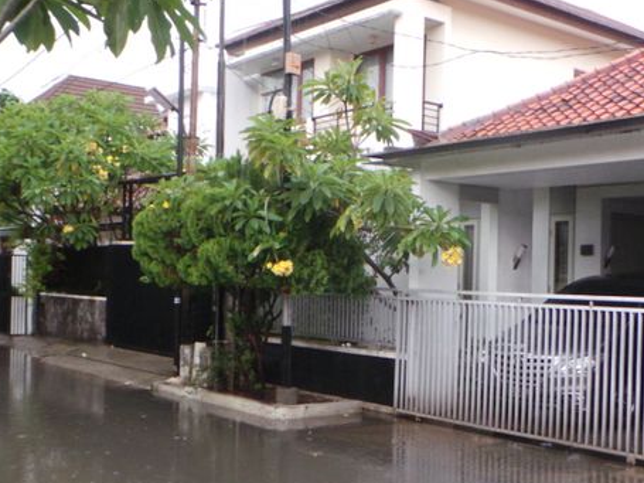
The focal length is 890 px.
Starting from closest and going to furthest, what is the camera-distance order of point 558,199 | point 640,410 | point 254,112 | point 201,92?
point 640,410 < point 558,199 < point 254,112 < point 201,92

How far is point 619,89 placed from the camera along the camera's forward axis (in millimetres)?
11591

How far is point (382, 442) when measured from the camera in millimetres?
9659

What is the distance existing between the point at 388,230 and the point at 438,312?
1.16 m

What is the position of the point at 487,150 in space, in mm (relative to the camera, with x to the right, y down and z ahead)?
(2036, -1111, 11001)

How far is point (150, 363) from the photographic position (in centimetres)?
1612

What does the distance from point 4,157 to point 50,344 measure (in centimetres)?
418

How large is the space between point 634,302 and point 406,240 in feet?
8.67

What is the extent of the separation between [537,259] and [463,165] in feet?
11.6

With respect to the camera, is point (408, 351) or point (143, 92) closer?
point (408, 351)

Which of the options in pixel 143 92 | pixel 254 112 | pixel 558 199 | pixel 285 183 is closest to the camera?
pixel 285 183

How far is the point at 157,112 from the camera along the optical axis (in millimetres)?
33621

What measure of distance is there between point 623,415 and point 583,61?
12949 mm

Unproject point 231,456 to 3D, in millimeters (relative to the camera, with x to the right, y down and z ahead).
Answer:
(-907, 2152, 8833)

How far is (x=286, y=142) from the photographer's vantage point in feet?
34.0

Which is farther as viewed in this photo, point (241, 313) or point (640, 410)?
point (241, 313)

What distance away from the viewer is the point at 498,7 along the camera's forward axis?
17.9 meters

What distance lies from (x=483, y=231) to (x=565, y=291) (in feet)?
10.8

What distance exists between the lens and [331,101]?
12188 mm

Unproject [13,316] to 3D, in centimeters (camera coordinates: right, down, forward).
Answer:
(-740, 180, 2136)

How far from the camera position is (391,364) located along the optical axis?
37.2ft

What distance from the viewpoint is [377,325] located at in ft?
38.5

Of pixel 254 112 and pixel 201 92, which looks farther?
pixel 201 92
